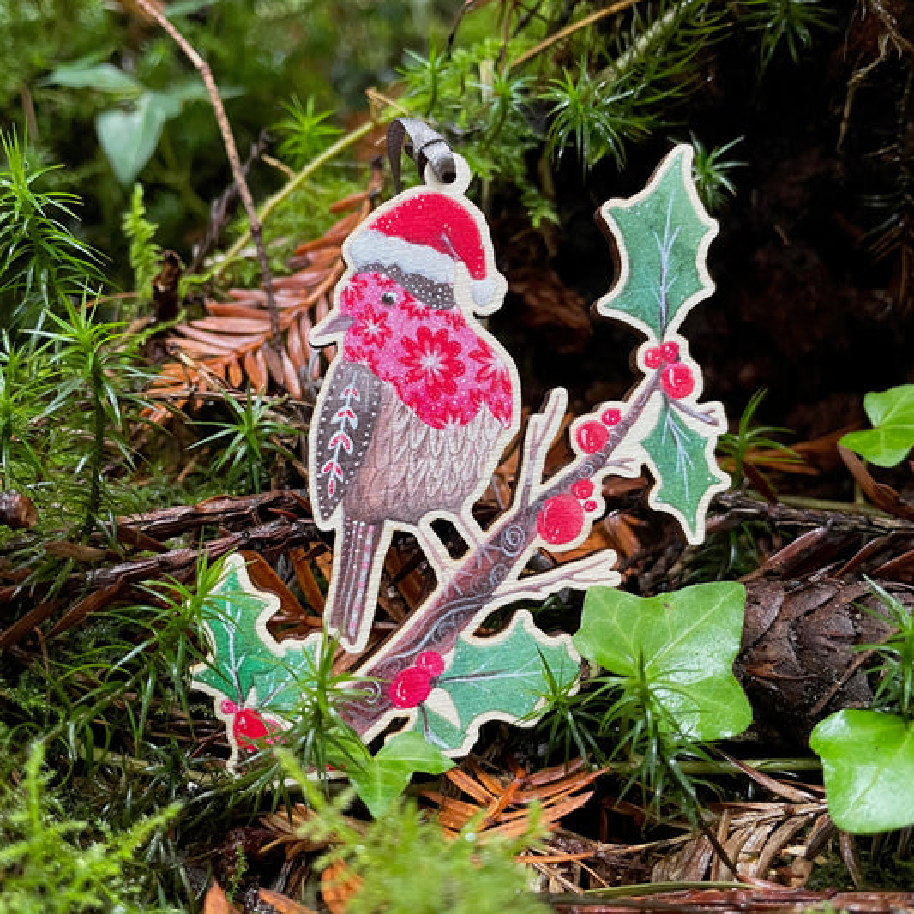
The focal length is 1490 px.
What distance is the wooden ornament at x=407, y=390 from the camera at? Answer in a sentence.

In this image, the depth of the wooden ornament at x=407, y=390 is roughly 24.0 centimeters.

